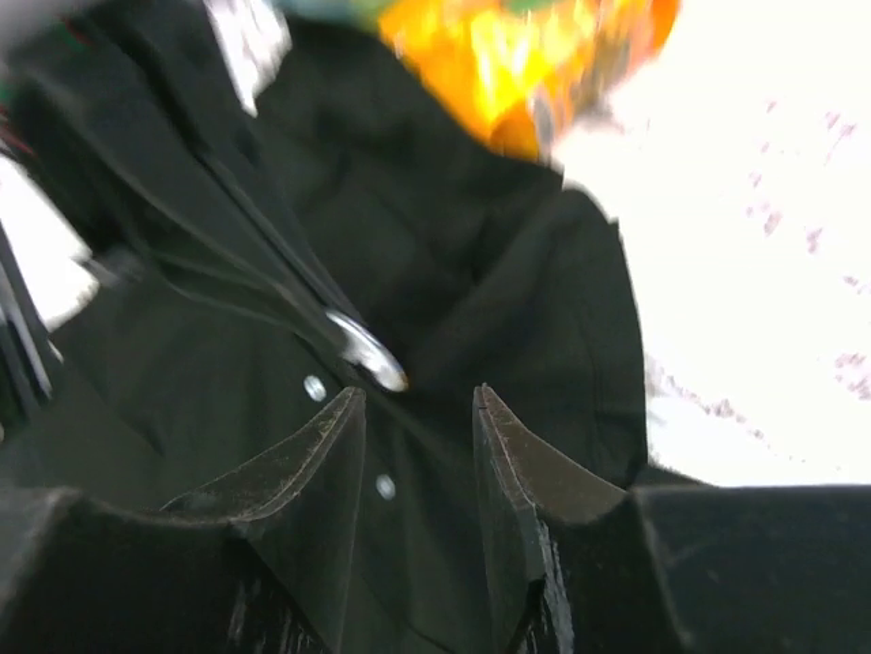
- Euclidean distance, fingertips → the black cloth seen at column 428, row 217 in centimeters? Round it. Reply in plain English.
- Estimated at 24 centimetres.
- what sideways move puts the gripper in line with the yellow snack bag seen at column 515, row 67 in centimeters? Round it. Reply in plain English.
- About 5 centimetres right.
- how far till the fingertips are even with the yellow snack bag seen at column 515, row 67
(in centimeters) Round it. Reply in plain English.
- It's 23 centimetres.
